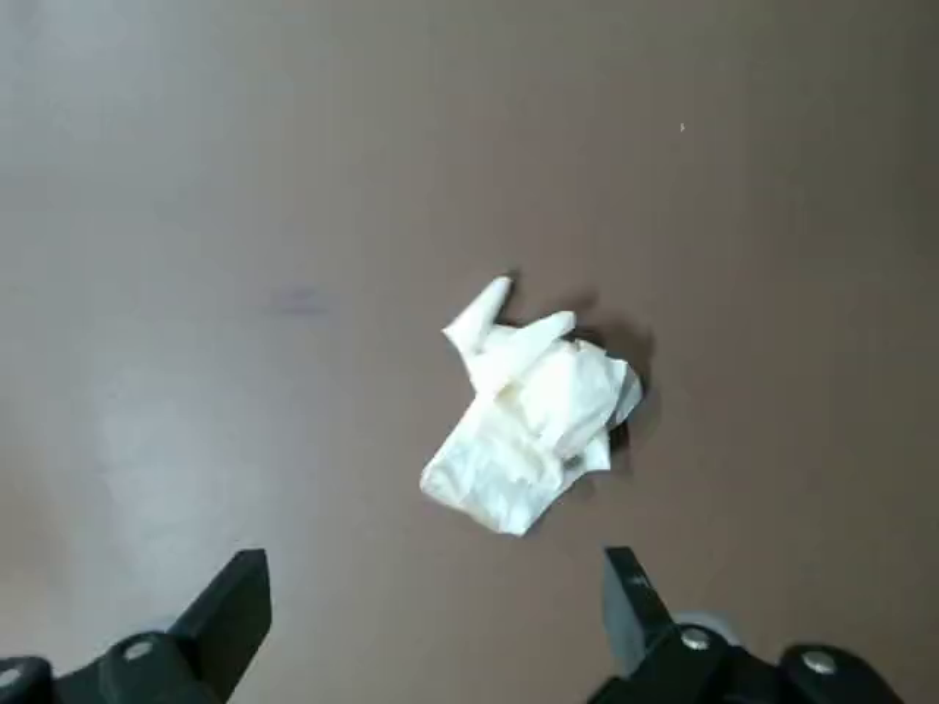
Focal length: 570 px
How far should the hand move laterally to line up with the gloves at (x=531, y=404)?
Right 4.7 centimeters
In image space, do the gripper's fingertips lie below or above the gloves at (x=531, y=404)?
Below
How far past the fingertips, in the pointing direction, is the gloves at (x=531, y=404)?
~21.6 centimeters
